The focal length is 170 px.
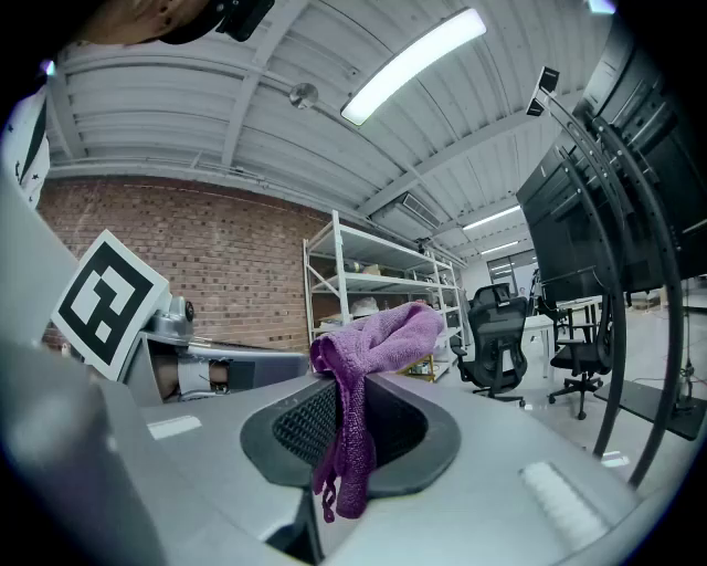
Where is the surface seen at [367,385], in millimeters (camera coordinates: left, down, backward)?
(-8, 61, -92)

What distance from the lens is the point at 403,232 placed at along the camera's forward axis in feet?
10.11

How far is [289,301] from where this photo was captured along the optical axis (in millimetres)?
1641

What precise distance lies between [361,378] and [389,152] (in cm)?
232.7

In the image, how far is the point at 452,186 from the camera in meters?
2.27

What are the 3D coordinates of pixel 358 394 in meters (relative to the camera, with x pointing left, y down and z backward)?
(-0.003, 0.067, -0.091)

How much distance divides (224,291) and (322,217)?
144.8 centimetres

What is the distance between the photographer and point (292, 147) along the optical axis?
146.7 centimetres

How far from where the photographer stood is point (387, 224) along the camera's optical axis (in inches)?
108.67

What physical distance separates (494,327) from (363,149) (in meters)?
2.19

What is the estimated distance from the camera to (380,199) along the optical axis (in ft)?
7.74

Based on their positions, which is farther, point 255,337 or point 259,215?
point 259,215

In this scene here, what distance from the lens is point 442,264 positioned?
2.92 m

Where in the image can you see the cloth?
(370, 359)

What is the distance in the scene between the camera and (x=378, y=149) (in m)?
1.65

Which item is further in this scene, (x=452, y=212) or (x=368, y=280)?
(x=452, y=212)

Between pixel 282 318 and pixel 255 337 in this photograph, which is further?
pixel 282 318

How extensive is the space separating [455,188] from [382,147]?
1536mm
